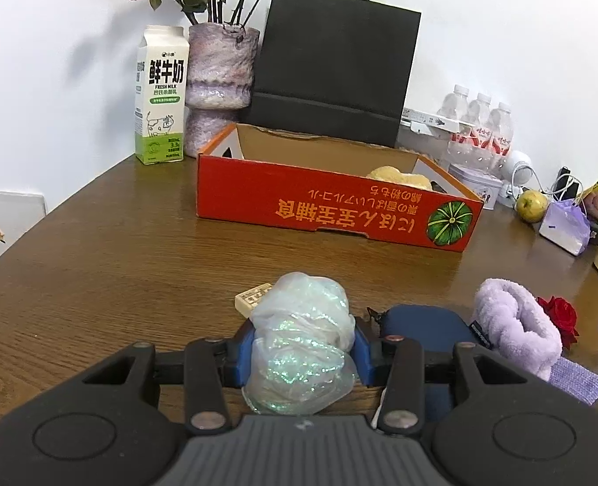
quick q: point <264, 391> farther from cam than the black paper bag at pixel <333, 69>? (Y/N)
N

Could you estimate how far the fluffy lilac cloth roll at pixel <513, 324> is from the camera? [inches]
6.6

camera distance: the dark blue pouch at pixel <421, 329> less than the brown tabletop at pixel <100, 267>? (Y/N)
Y

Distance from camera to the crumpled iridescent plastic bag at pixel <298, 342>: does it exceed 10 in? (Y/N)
N

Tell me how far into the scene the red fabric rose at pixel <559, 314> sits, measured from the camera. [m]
0.224

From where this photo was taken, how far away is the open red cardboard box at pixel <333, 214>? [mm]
346

